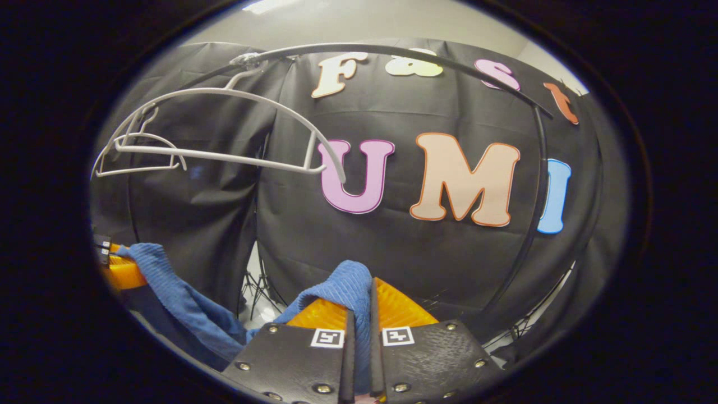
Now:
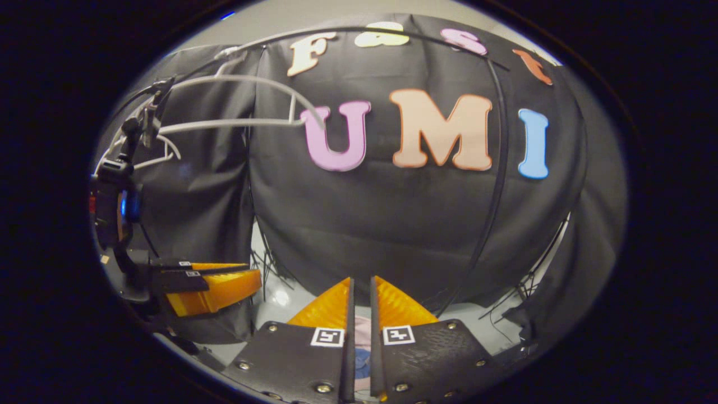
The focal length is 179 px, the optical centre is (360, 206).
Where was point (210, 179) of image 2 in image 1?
[215, 195]
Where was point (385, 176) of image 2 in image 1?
[399, 225]
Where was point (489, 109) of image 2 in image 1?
[516, 159]
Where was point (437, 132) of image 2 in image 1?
[461, 184]
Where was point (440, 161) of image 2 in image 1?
[458, 217]
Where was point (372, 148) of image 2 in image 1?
[390, 194]
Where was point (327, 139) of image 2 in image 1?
[343, 179]
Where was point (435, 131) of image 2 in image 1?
[458, 183]
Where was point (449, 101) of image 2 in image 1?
[477, 149]
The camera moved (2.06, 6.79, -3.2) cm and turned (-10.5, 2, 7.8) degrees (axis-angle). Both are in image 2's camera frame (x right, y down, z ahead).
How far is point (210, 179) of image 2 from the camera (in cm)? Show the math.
Same point in image 1: (215, 195)
Lens distortion: too large to triangulate
Depth by eye ≈ 56.8 cm
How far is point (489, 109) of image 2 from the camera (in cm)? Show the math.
Same point in image 1: (516, 159)
Lens distortion: too large to triangulate
Depth by eye ≈ 38.9 cm
